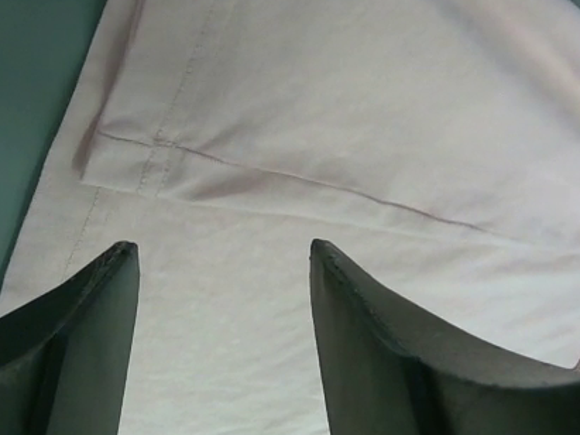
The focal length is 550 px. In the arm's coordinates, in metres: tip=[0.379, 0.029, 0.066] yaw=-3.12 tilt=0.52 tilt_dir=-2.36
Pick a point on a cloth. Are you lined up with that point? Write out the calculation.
Cloth: pixel (319, 61)
Spot straight below the gripper: (170, 175)
Offset right in the picture ≈ 0.053 m
Offset up in the picture ≈ 0.035 m
Picture right, in the arm's axes = (cos(yaw), sin(yaw)) = (cos(-3.12), sin(-3.12)) = (-1.000, -0.022)
Picture up, in the arm's axes = (-sin(yaw), cos(yaw)) = (0.022, -1.000)
Move = offset right * picture right + offset up * picture up = 0.053 * (-1.000, -0.022) + 0.035 * (0.022, -1.000) = (-0.052, -0.036) m
Target = tip + move = (0.379, 0.029) + (-0.052, -0.036) = (0.327, -0.007) m
Length of the move = sqrt((-0.052)^2 + (-0.036)^2) = 0.063 m
Lined up (within 0.02 m)? 0.063 >= 0.02, so no
